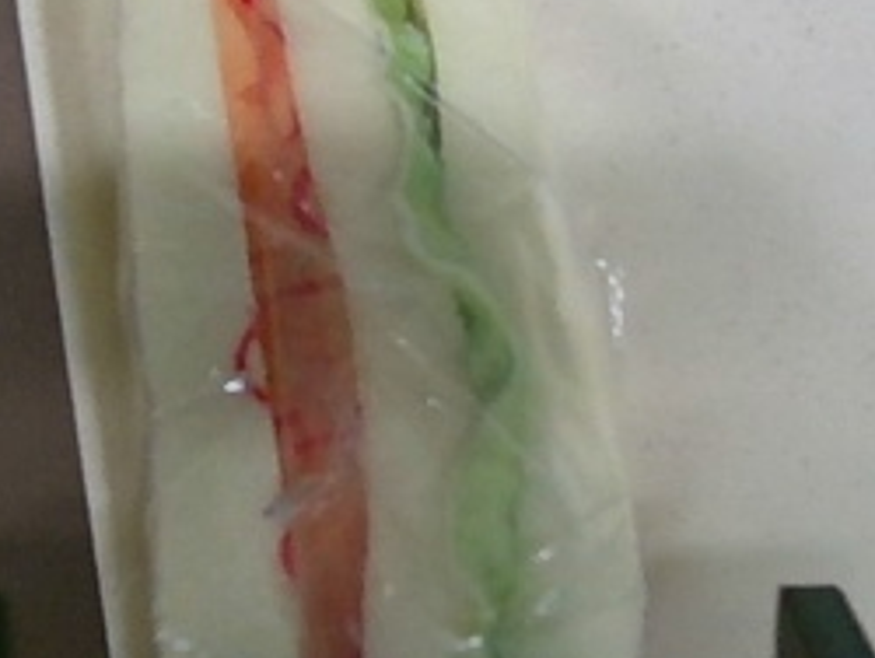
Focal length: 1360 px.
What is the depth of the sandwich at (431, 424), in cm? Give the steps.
True span ≈ 5.1 cm
Endpoints: (151, 440), (605, 415)
Span in pixels = √((605 − 151)² + (440 − 415)²) = 455 px
Distance from the camera = focal length × true span ÷ span in pixels = 1360 × 5.1 ÷ 455 = 15.2 cm
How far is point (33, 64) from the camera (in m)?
0.193
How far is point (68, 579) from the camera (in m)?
0.216
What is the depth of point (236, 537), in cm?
14.6
